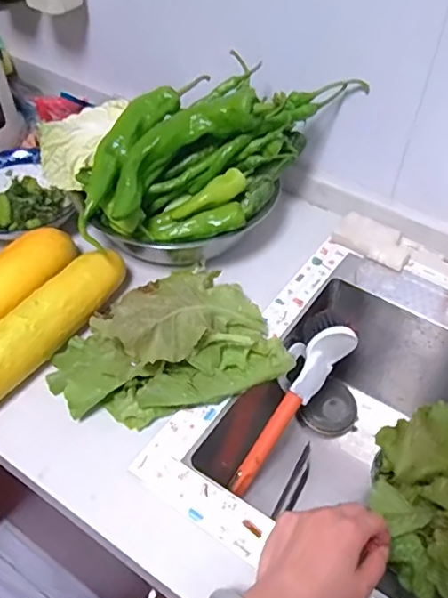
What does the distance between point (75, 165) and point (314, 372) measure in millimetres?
377

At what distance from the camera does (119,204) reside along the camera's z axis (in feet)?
1.941

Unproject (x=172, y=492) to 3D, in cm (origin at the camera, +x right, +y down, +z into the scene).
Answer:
(-4.8, 17.7, 50.3)

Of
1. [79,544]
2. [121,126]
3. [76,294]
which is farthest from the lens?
[79,544]

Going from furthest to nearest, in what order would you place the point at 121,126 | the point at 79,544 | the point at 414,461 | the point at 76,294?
the point at 79,544 → the point at 121,126 → the point at 76,294 → the point at 414,461

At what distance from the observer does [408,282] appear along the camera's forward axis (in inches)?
26.99

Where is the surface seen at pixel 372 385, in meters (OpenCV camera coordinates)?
(0.214, 0.124, 0.782)

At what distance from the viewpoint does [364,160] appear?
2.330ft

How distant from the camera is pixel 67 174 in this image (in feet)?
2.227

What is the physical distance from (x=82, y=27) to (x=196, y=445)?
683 millimetres

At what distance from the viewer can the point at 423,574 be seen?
1.651 feet

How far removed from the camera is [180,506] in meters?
0.496

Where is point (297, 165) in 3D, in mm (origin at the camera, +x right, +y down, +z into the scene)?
(101, -184, 757)

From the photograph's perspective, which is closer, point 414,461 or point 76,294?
point 414,461

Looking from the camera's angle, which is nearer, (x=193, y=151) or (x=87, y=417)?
(x=87, y=417)

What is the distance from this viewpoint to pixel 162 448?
0.534 metres

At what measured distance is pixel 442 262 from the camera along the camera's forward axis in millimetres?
708

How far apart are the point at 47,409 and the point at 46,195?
31.9cm

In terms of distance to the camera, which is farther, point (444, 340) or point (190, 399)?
point (444, 340)

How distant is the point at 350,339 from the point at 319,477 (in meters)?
0.220

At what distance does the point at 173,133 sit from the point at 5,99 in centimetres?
32.6

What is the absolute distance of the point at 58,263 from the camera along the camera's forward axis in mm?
627

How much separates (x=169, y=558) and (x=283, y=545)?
102mm
